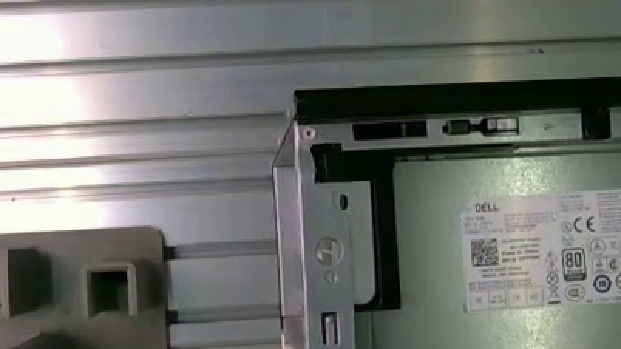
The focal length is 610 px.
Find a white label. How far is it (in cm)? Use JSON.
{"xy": [578, 247], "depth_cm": 22.9}
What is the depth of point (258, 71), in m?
0.387
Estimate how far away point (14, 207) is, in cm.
37.8
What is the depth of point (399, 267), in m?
0.225
